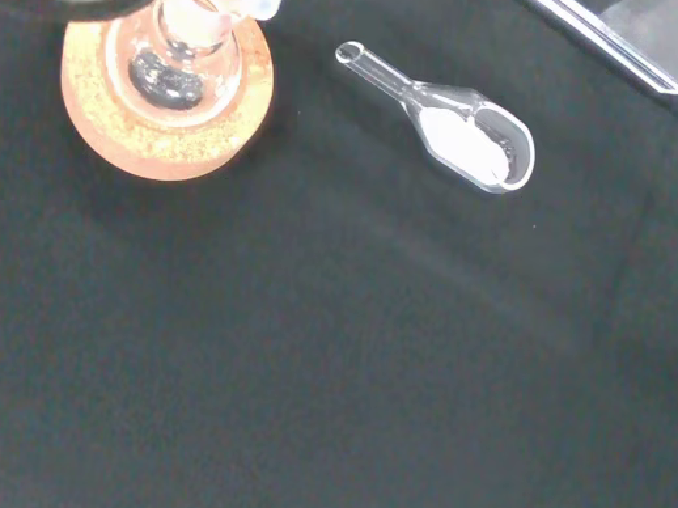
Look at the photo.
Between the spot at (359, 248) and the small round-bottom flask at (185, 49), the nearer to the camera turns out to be the small round-bottom flask at (185, 49).
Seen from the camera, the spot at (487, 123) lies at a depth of 36.8 cm.
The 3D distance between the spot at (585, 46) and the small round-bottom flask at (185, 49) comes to 23.0 cm.
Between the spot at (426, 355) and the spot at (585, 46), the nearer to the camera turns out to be the spot at (426, 355).
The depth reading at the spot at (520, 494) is 36.8 cm.
